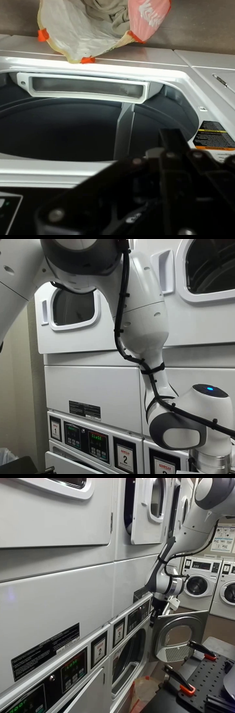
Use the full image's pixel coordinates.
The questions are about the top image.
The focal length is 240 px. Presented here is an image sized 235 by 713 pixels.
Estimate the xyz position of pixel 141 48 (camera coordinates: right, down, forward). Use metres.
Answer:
(0.105, -0.294, 1.023)

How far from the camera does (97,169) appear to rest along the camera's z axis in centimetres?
31.4

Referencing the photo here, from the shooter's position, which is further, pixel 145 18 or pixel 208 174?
pixel 145 18

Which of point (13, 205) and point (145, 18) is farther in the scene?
point (145, 18)

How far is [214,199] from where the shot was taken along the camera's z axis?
9.5cm

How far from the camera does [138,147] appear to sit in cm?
93.7

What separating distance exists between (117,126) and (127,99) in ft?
0.444

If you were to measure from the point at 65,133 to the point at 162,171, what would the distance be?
2.746 ft

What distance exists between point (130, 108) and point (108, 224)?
2.559ft

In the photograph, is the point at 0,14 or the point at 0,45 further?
the point at 0,14

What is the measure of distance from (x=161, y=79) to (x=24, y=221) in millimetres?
621

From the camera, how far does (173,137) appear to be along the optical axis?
0.157 metres

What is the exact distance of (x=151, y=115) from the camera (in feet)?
2.794

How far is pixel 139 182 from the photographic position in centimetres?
11.9

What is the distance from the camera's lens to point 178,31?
3.558 ft

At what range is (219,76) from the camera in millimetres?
754

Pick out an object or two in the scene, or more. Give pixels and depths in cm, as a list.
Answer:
- washing machine [13,165]: 30.7 cm
- small green light [7,203]: 25.8 cm

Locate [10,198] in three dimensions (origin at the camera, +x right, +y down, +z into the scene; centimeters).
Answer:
(-11.6, 8.9, 26.5)
